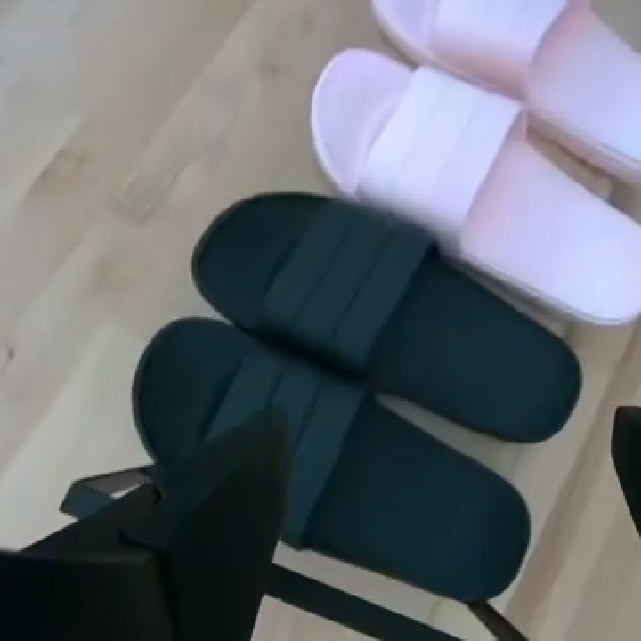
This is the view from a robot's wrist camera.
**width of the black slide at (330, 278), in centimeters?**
Just about 8.8 centimeters.

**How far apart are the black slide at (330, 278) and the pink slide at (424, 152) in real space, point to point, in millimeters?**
About 94 millimeters apart.

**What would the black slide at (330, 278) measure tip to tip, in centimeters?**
Looks like 24.5 centimeters.

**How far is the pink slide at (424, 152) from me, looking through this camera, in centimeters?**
Roughly 33.9 centimeters.

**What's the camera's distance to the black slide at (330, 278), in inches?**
I'd estimate 12.7 inches.

